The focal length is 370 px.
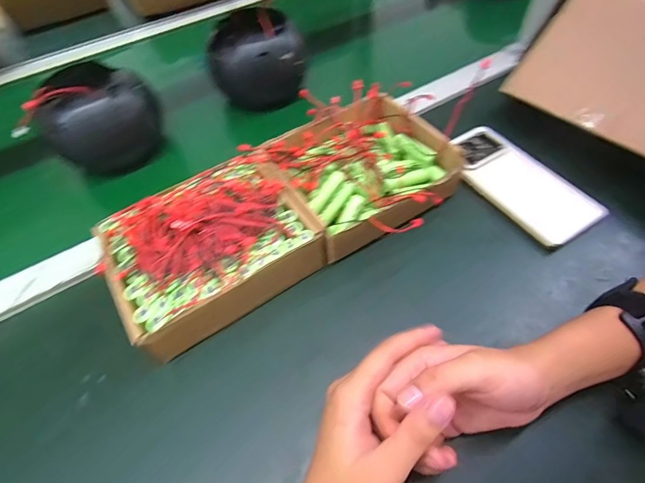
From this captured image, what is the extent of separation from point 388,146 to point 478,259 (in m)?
0.161

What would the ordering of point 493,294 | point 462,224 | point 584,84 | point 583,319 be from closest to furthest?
1. point 583,319
2. point 493,294
3. point 462,224
4. point 584,84

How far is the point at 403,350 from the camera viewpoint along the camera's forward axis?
24.5 centimetres

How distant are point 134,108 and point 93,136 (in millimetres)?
56

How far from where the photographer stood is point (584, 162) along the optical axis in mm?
388

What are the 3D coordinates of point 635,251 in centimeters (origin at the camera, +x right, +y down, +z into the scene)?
(29.5, 0.9, 35.1)

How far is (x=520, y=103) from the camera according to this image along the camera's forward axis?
425 millimetres

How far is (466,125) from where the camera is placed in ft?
1.525

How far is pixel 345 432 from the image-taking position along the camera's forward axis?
213 mm

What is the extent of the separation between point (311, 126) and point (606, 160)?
0.304 m

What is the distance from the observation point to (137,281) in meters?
0.306

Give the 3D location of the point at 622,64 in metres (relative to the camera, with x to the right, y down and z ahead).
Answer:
(0.310, -0.183, 0.384)

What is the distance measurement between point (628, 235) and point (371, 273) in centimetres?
24.9

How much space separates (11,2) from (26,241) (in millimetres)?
427

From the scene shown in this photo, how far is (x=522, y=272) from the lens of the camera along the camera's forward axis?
338 mm

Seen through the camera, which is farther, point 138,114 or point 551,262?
point 138,114

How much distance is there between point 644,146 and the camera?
0.397 m

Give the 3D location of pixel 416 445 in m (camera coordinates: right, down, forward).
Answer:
(0.048, 0.105, 0.191)

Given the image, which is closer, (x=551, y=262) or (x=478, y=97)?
(x=551, y=262)

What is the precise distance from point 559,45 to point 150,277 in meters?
0.484

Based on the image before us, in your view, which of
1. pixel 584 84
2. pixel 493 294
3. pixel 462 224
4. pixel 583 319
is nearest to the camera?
pixel 583 319

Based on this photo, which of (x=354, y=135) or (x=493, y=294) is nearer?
(x=493, y=294)

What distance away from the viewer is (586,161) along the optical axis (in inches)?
15.25
